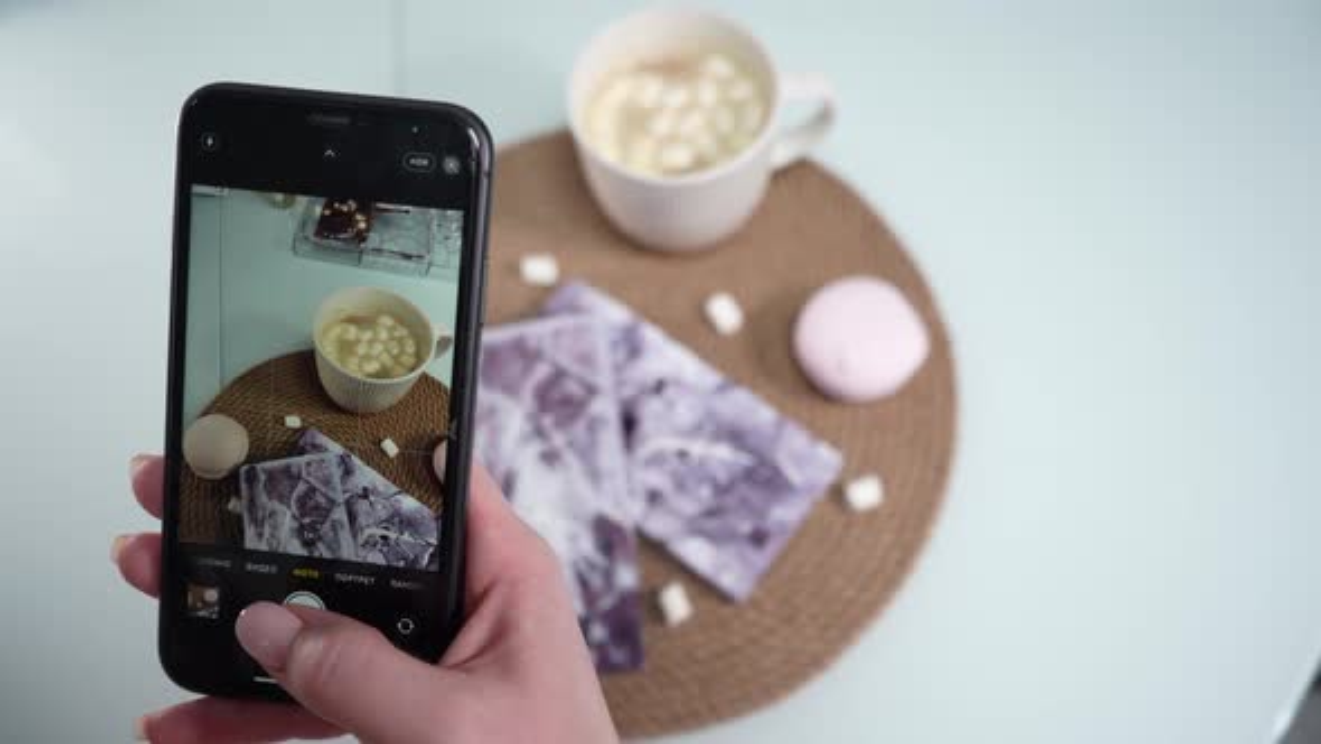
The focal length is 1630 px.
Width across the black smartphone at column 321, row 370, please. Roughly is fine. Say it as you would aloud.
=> seven centimetres
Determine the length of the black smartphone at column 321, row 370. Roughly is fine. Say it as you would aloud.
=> fifteen centimetres
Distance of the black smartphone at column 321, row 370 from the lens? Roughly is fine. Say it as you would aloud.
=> forty centimetres
